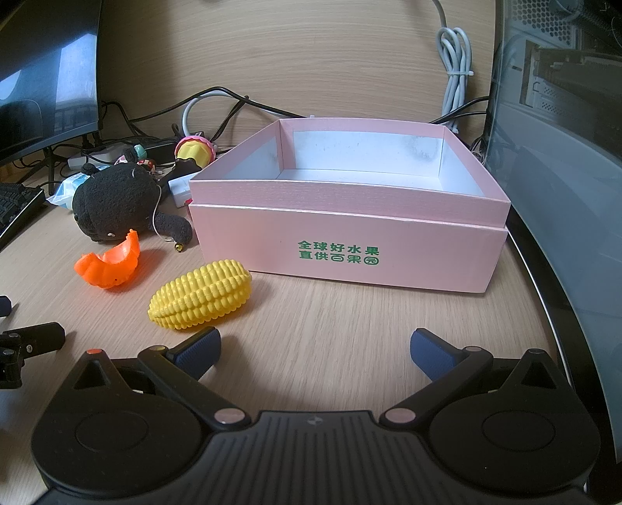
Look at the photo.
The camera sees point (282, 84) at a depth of thirty-six centimetres.
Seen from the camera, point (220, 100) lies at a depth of forty centimetres.
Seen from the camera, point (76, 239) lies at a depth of twenty-four centimetres.
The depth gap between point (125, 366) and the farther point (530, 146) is ten centimetres.
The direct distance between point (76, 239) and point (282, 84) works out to thirty-four centimetres.
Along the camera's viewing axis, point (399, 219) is fifteen centimetres out.
